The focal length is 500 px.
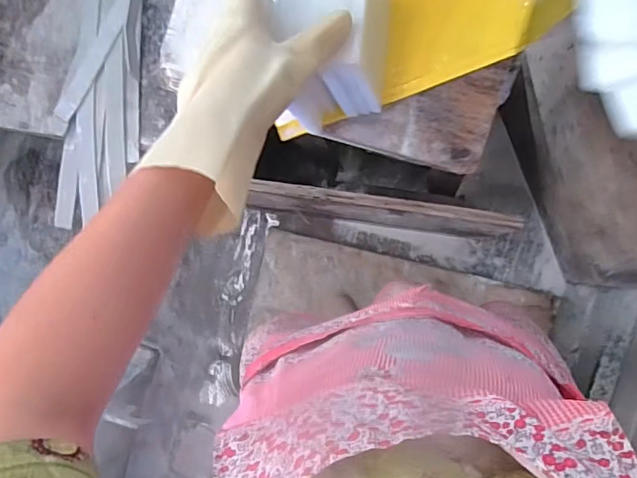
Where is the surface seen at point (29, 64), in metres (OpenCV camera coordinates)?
(-0.617, -0.369, 1.137)

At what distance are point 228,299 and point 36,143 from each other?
0.678 m

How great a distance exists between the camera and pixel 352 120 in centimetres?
45.3

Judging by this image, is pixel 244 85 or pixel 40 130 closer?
pixel 244 85

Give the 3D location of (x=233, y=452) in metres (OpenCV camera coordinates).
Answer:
(-0.038, 0.097, 0.222)

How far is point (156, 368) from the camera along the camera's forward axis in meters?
1.287

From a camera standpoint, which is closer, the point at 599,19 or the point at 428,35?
the point at 599,19

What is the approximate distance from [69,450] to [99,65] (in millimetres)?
1006

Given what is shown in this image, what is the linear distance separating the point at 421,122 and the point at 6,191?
1329mm

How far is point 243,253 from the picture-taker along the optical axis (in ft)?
4.177

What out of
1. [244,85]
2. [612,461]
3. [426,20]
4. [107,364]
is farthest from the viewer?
[426,20]

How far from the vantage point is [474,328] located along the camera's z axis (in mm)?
438

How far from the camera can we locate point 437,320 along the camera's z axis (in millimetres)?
432

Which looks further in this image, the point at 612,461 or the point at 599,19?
the point at 599,19

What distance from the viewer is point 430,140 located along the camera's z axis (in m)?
0.441

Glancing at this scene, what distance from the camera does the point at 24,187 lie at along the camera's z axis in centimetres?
140.0

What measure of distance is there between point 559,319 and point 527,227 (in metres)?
0.229

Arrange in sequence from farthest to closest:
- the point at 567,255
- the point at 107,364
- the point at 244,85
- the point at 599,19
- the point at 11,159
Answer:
1. the point at 11,159
2. the point at 567,255
3. the point at 599,19
4. the point at 244,85
5. the point at 107,364

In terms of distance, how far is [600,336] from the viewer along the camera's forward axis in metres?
0.969

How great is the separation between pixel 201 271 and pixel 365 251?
42.5cm

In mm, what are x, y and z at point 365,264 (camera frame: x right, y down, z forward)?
(113, 63, 1194)

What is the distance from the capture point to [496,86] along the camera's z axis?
1.428 ft

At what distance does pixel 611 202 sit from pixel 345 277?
0.590m
